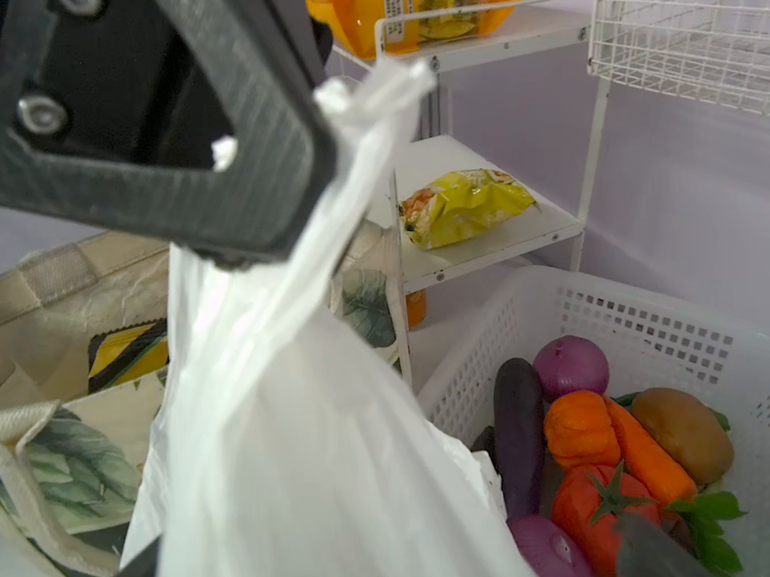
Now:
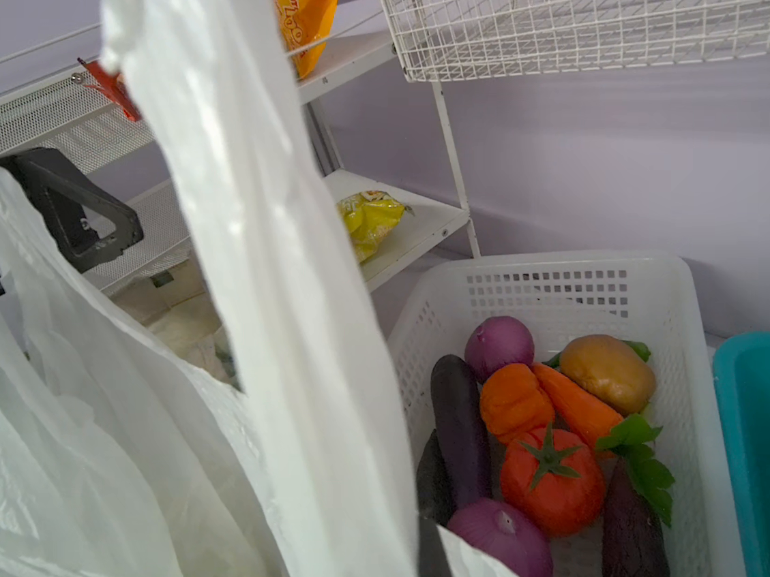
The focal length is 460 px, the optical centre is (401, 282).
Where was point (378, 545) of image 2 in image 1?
moved
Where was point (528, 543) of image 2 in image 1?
[581, 576]
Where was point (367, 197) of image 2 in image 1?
[493, 177]
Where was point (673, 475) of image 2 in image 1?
[742, 563]
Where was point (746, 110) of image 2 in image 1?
out of view
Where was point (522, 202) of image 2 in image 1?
[629, 230]
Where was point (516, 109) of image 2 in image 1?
[662, 134]
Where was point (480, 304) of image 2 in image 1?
[562, 319]
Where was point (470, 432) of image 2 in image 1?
[531, 443]
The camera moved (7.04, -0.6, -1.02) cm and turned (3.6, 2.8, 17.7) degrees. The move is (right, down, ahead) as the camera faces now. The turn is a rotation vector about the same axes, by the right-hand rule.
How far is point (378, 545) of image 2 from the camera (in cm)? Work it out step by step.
Match in image 1: it moved, so can't triangulate
Depth by eye ≈ 7.0 cm
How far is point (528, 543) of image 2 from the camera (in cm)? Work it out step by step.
Match in image 1: (581, 576)
Lens distortion: small, but non-square pixels can throw off triangulation
Depth by eye ≈ 30.3 cm
